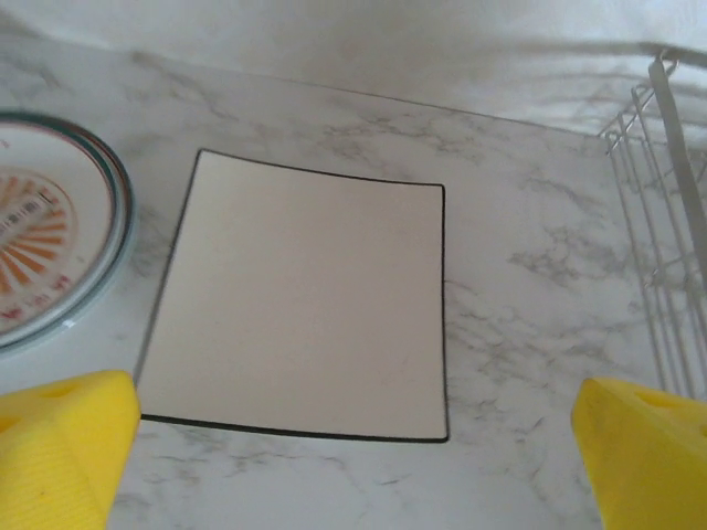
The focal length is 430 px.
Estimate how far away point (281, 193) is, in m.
0.382
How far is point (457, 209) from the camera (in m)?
0.404
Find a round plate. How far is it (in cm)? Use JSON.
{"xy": [38, 247], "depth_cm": 29.9}
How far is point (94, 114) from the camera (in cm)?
38.6
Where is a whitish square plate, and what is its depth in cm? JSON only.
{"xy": [298, 309], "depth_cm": 34.1}
